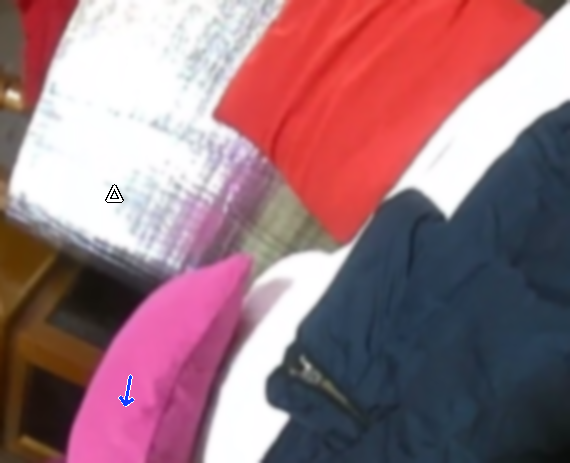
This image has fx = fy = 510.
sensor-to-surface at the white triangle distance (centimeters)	92
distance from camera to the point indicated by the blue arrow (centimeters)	52
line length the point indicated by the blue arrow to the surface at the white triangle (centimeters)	50
